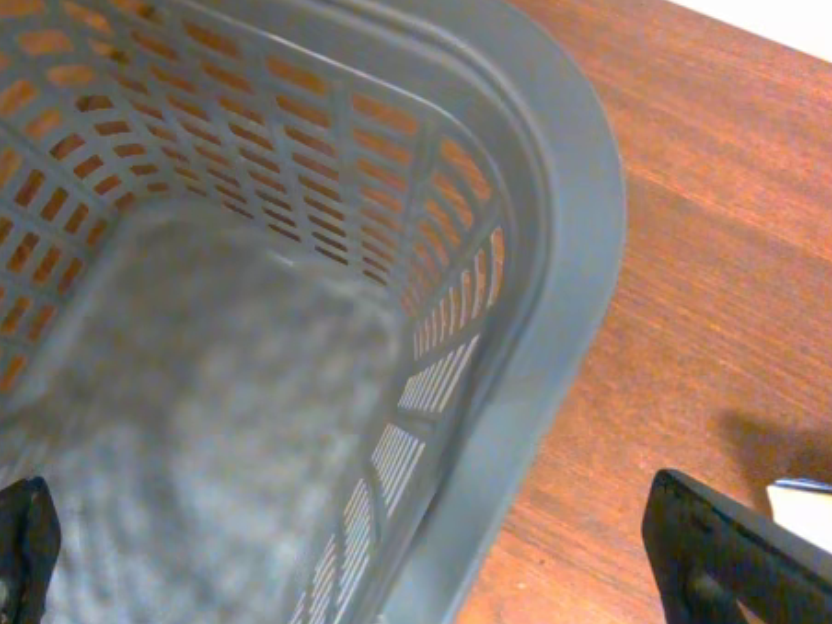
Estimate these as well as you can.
Could you tell me the side and height adjustment to line the gripper up with the grey basket at pixel (11, 100)?
[a] left by 18 cm, up by 3 cm [b] right by 18 cm, down by 3 cm [c] left by 18 cm, down by 3 cm [d] right by 18 cm, up by 3 cm
-> [a] left by 18 cm, up by 3 cm
Looking down the gripper's axis, how far ahead of the tips is the grey basket at pixel (11, 100)?
[a] 26 cm [b] 46 cm
-> [a] 26 cm
